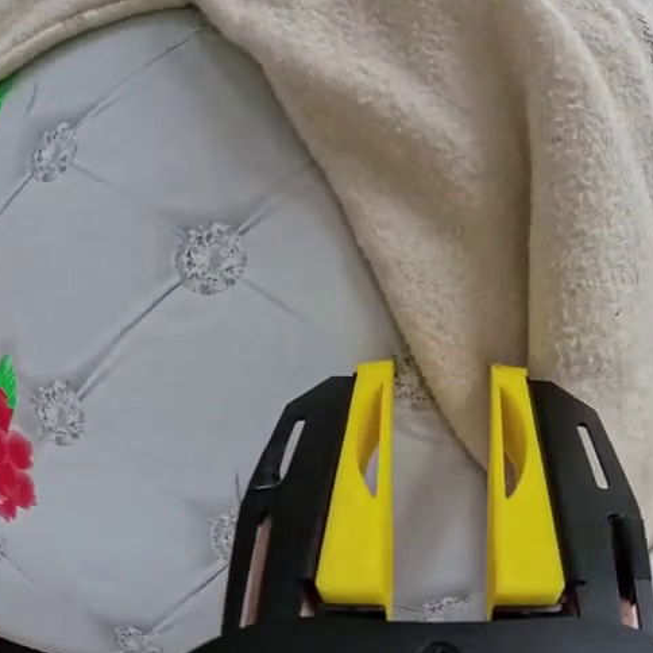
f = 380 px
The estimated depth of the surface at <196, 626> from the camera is 17 centimetres.
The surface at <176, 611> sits 17 centimetres from the camera.
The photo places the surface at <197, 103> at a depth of 18 centimetres.
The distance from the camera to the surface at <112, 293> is 18 centimetres.
